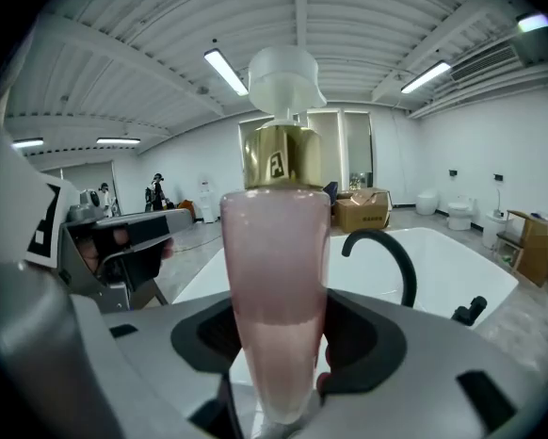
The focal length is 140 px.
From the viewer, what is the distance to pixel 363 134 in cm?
305.4

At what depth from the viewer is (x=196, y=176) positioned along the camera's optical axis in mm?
4110

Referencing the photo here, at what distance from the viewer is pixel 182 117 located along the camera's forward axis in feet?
10.192

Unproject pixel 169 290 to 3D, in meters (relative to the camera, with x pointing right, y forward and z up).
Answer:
(-1.256, 1.415, -0.834)

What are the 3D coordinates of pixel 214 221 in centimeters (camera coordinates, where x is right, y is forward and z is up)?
(-179.0, 414.7, -6.8)

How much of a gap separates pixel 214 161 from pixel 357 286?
4.420 m

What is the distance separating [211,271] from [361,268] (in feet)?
3.029

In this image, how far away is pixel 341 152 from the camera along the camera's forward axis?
3.321 metres

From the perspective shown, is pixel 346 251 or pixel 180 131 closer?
pixel 346 251

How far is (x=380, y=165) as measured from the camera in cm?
311.6

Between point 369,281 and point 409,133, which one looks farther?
point 409,133

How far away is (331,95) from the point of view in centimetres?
259.4

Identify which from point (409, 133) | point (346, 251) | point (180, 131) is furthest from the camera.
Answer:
point (180, 131)

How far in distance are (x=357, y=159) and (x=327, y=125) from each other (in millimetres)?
1217

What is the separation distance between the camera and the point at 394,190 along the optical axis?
3206 mm

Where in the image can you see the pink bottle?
(273, 282)

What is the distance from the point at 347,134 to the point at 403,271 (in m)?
4.170

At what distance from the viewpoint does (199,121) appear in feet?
11.268
